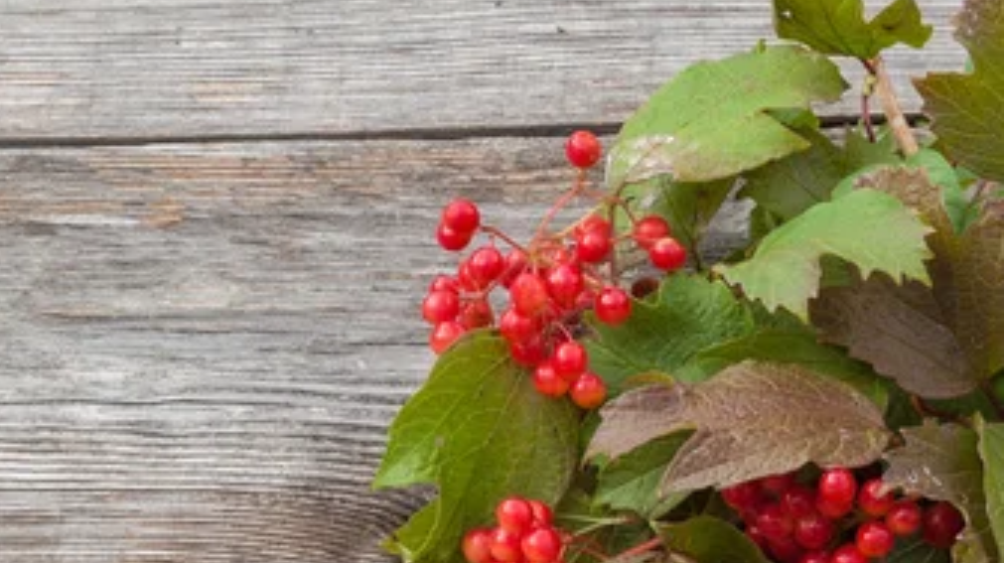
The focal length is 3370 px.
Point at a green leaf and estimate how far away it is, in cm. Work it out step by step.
Position in the image: (746, 424)
Edge pixels: (597, 430), (883, 421)
Span in pixels = √((883 − 597)² + (430 − 421)²) = 286 px
True span ≈ 6.0 cm
Depth = focal length × true span ÷ span in pixels = 3370 × 6.0 ÷ 286 = 70.7 cm
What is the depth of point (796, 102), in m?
0.761
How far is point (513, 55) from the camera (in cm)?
90.1
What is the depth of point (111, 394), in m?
0.850
